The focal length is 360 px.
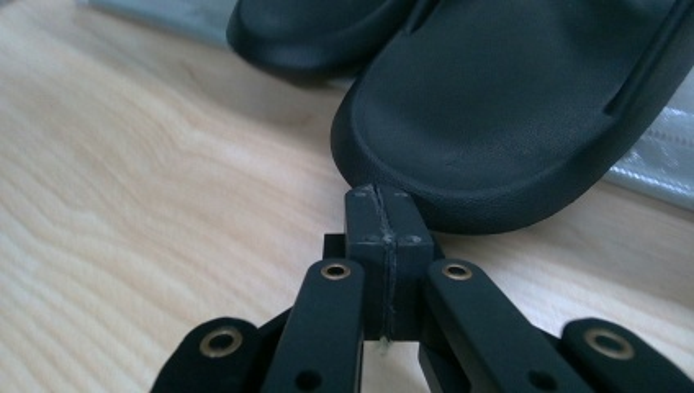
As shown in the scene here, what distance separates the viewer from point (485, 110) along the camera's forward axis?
0.12 m

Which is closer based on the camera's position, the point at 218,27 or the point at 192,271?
the point at 192,271

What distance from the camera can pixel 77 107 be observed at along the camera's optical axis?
20.5 cm

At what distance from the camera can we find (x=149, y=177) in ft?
0.56

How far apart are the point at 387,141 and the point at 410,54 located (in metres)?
0.06

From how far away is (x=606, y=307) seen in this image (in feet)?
0.38

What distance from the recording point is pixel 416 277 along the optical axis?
0.08 m

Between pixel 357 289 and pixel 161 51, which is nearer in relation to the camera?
pixel 357 289

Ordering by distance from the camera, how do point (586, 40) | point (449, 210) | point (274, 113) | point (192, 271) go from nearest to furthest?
point (449, 210)
point (586, 40)
point (192, 271)
point (274, 113)

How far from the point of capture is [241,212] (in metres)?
0.15

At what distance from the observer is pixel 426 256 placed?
0.247 ft

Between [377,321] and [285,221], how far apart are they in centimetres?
8.0

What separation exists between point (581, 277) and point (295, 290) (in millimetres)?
102

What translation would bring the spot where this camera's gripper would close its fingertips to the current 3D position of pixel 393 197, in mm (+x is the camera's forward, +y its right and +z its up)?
(-20, 3, 6)

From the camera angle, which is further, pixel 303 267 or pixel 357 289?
pixel 303 267

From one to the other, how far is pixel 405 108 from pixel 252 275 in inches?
3.40

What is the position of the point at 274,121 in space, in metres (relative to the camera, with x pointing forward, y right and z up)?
(0.178, -0.036, 0.037)

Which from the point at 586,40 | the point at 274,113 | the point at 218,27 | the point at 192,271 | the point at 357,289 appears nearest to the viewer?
the point at 357,289

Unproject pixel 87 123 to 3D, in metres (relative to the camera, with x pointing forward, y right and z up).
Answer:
(0.197, -0.144, 0.040)

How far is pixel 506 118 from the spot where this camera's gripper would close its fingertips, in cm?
5.5

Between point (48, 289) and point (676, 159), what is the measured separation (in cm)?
25.7

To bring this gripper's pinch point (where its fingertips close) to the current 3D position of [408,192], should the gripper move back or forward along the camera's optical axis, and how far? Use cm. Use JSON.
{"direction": "back", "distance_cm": 1.8}

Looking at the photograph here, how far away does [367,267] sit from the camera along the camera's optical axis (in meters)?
0.08

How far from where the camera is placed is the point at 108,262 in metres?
0.15

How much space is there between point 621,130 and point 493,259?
0.06 metres

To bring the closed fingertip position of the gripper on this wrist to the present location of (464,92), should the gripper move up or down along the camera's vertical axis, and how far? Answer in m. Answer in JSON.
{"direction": "up", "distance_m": 0.043}

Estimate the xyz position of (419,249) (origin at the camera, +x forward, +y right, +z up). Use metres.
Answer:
(0.075, 0.016, -0.011)
